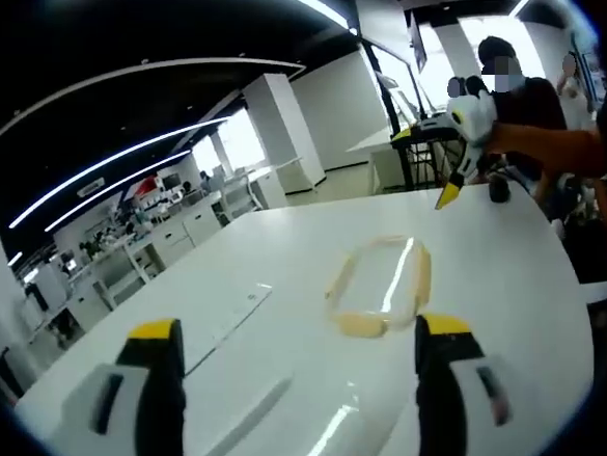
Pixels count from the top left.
I'd like the distance from the camera to the spot at pixel x=327, y=175. A rough figure will do.
Answer: 510 centimetres
distance from the spot at pixel x=327, y=175 to the spot at pixel x=145, y=255? A rough figure will do.
Answer: 418 centimetres
Give me the difference in range between the spot at pixel x=416, y=205 and the spot at pixel x=302, y=282, the first being farther. A rough figure will do.
Answer: 10 centimetres
What's the camera depth reading for the spot at pixel x=205, y=292? A rough figure will do.
Answer: 51 centimetres
Calculate the distance from the spot at pixel x=302, y=282 to the spot at pixel x=205, y=292. A rough figure will do.
Answer: 27 centimetres
